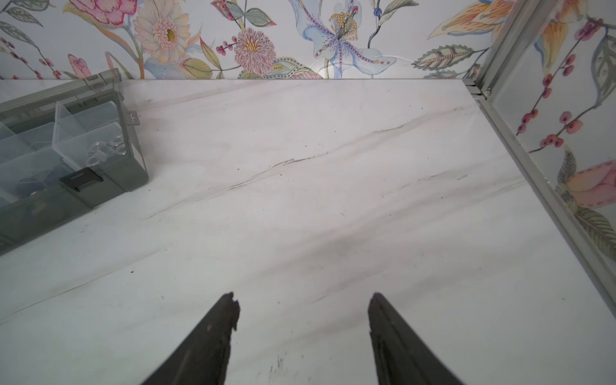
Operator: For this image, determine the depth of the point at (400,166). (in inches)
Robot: around 11.1 in
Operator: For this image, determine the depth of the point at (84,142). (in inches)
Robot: around 10.8 in
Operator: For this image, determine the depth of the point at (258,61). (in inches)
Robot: around 18.7 in
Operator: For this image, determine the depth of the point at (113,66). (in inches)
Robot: around 20.5 in
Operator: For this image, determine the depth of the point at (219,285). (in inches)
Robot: around 8.2 in
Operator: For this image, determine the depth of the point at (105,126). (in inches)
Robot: around 10.9 in
